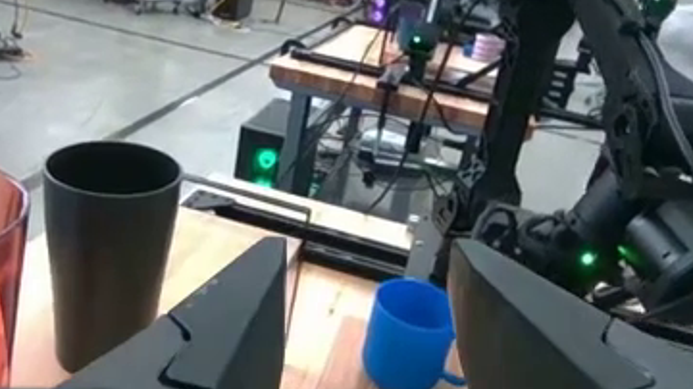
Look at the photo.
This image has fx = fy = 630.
- After a 100 mm push forward along its pointing axis, is the end effector still shy of the cup at pixel (x=110, y=178)?
(a) No
(b) Yes
- (b)
- Where does the cup at pixel (x=110, y=178) sit laterally compared with the fingertips?
(a) 145 mm right
(b) 145 mm left
- (b)
